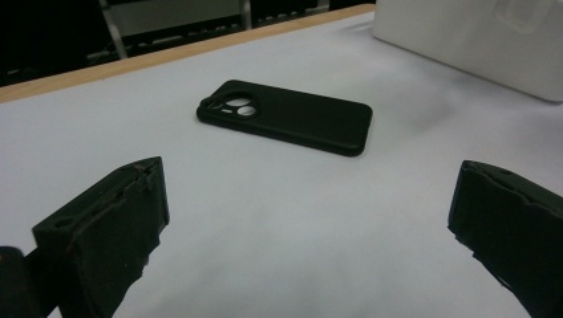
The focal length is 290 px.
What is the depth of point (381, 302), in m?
0.159
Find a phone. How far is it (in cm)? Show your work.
Pixel: (291, 115)
Opposite edges: (201, 99), (367, 132)
Size in the image = sqrt((367 - 201)**2 + (132 - 99)**2) = 169 px
Real size ~ 16.3 cm
Distance = focal length * real size / size in the image = 290 * 16.3 / 169 = 28.0 cm
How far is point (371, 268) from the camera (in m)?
0.174
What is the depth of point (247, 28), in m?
1.797
